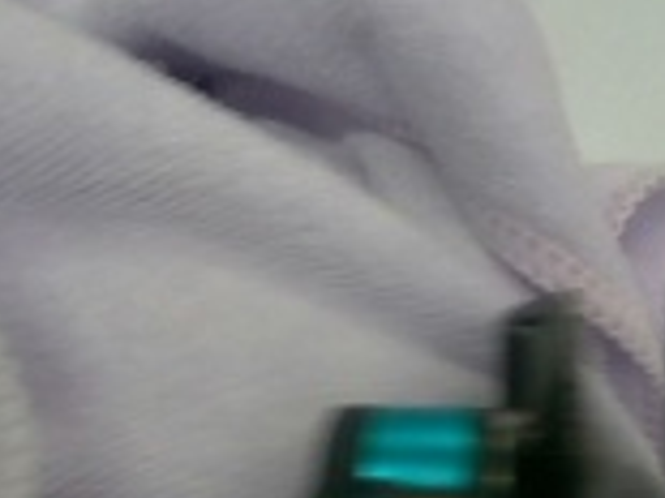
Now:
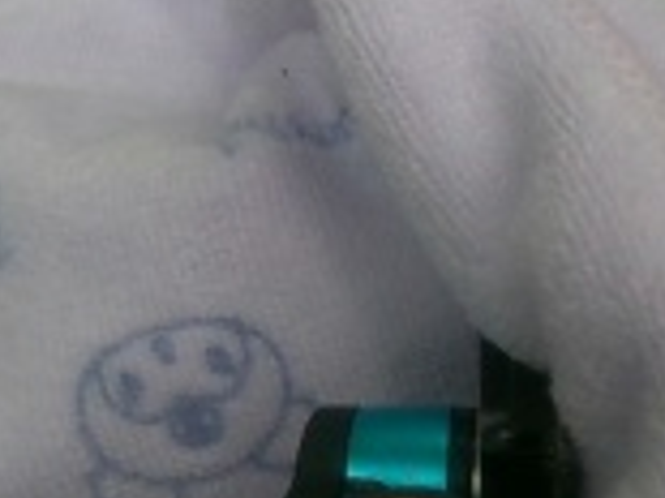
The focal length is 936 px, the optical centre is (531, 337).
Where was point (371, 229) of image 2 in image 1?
out of view
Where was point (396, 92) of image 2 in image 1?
out of view
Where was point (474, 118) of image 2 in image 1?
out of view
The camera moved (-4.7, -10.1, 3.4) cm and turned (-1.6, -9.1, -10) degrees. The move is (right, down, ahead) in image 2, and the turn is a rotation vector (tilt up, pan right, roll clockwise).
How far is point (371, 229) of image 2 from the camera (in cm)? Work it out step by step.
Same point in image 1: out of view, so can't triangulate
Estimated depth: about 12.0 cm
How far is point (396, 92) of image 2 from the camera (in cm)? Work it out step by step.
Same point in image 1: out of view, so can't triangulate
Estimated depth: about 9.6 cm
